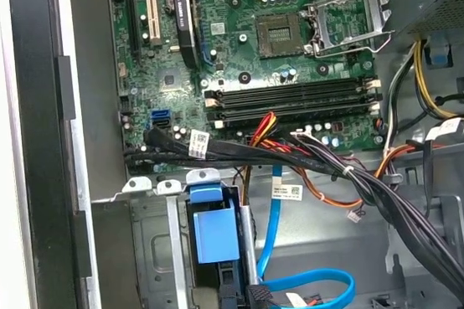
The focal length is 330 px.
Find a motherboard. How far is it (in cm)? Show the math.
Pixel: (214, 54)
Opposite edges: (116, 60), (373, 60)
Span in the image = 373 - 116 = 257 px
Real span ≈ 24.5 cm
Distance = focal length × real span / span in the image = 330 × 24.5 / 257 = 31.5 cm
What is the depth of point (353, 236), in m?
0.325
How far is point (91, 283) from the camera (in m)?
0.159
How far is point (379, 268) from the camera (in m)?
0.324
